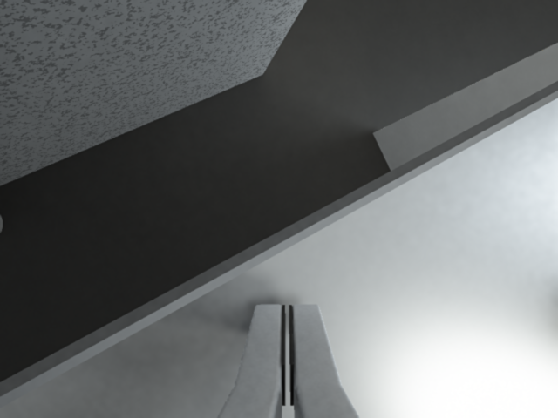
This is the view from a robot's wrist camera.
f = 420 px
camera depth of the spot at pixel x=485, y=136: 0.134 metres.
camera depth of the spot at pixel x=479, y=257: 0.130 metres.
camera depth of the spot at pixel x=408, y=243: 0.124 metres.
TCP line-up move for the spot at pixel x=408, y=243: Right 0.036 metres, up 0.014 metres.
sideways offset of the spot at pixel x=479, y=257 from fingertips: Right 0.060 metres.
